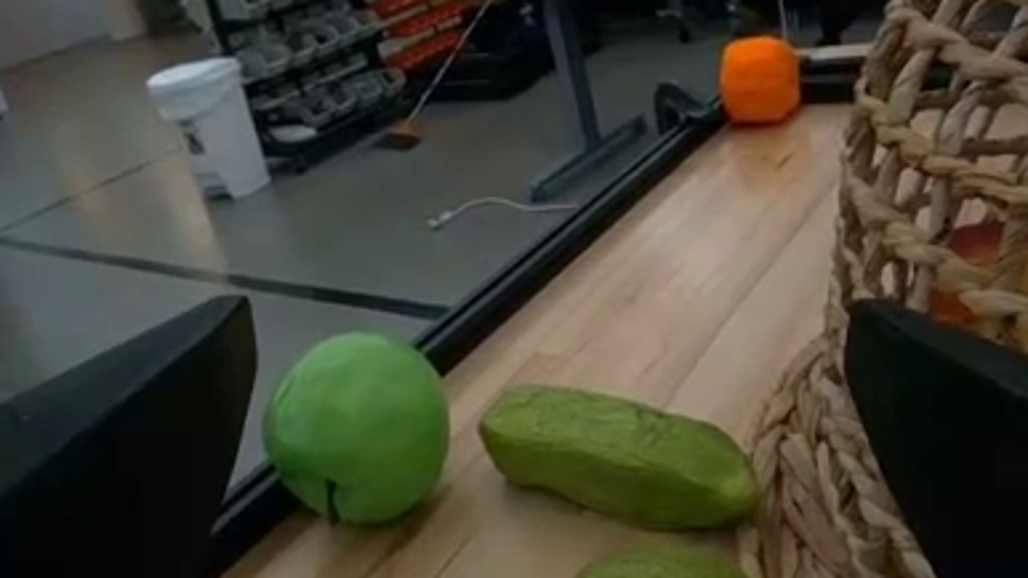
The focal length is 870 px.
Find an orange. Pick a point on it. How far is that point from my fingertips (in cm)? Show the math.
Where the fingertips would meet: at (571, 345), depth ≈ 11.0 cm
Orange: at (760, 78), depth ≈ 73.0 cm
Ahead = object depth - fingertip depth = 73.0 - 11.0 = 62.0 cm
Right of the fingertips ≈ 21.8 cm
Down from the fingertips ≈ -11.8 cm
Total distance = √(ahead² + right² + down²) = √(62.0² + 21.8² + (-11.8)²) = 66.8 cm
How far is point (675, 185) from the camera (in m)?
0.672
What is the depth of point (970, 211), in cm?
21.6
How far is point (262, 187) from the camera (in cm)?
406.9
